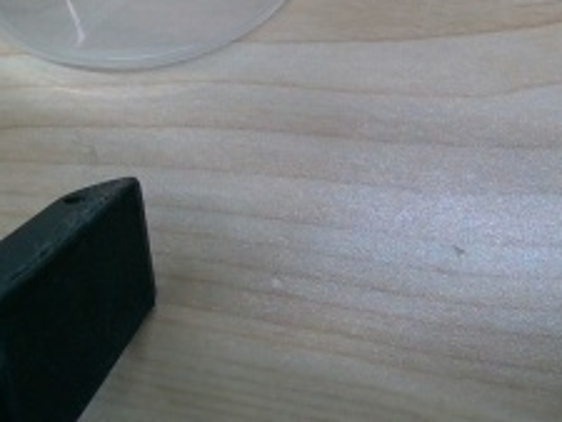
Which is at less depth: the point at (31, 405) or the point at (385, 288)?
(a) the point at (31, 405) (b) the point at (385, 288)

(a)

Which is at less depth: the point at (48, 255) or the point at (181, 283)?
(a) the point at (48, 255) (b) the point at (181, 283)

(a)

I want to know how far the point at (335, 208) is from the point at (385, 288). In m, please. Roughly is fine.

0.02 m

